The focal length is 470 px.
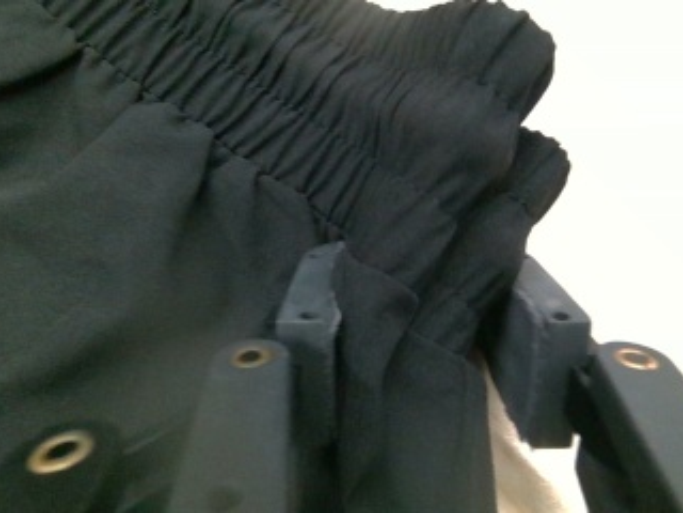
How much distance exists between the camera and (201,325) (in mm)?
114

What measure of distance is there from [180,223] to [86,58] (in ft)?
0.253

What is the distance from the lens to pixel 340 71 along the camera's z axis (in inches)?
4.52

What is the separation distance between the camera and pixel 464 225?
0.090 metres

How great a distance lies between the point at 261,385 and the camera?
6.4cm

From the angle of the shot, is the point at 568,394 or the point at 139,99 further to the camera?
the point at 139,99

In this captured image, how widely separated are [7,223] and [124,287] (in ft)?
0.158

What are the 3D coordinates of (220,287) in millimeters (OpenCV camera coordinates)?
(-30, 8, 118)

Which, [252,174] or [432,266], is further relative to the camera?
[252,174]

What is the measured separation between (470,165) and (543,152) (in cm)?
1.9

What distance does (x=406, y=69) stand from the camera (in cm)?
9.8

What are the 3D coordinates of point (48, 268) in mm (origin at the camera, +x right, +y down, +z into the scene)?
(-74, 3, 123)

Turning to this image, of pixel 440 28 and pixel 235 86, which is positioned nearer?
pixel 440 28

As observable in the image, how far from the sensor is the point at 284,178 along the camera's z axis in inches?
5.01

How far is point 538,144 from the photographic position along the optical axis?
0.094 meters

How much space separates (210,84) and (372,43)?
5.2 cm

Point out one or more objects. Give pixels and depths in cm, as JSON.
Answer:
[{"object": "garment", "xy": [82, 214], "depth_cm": 12.7}]

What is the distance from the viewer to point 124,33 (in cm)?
15.1
